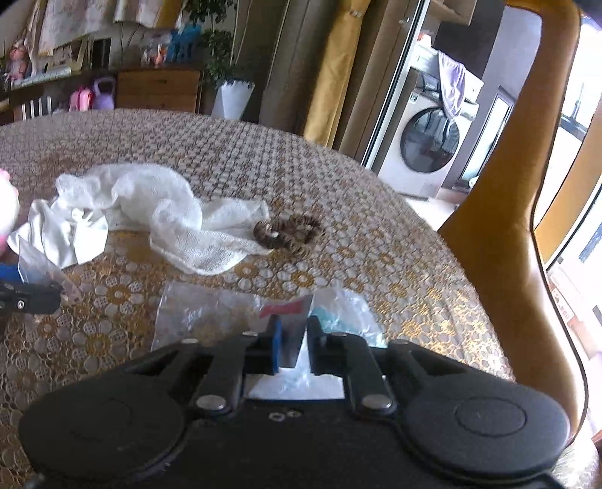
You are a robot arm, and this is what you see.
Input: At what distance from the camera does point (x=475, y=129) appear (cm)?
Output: 161.1
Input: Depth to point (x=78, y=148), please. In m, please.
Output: 0.334
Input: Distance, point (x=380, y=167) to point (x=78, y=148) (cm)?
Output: 157.3
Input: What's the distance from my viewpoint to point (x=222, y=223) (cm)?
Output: 26.1
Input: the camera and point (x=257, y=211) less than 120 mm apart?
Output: No
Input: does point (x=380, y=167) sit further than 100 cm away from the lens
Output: Yes
